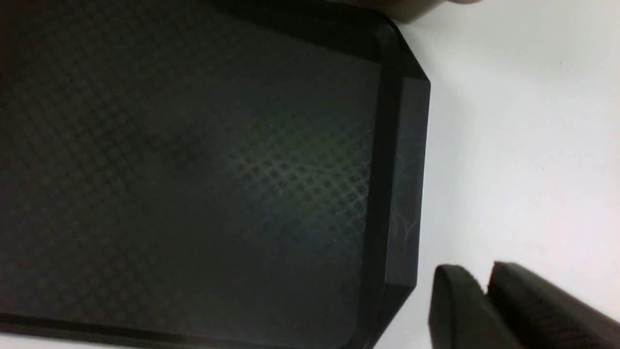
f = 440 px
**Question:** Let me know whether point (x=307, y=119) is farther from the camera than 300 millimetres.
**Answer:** yes

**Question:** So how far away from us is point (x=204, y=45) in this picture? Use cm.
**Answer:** around 37.5 centimetres

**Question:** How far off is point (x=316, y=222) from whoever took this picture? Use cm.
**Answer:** around 35.9 centimetres

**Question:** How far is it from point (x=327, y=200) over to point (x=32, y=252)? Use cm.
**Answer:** around 22.3 centimetres

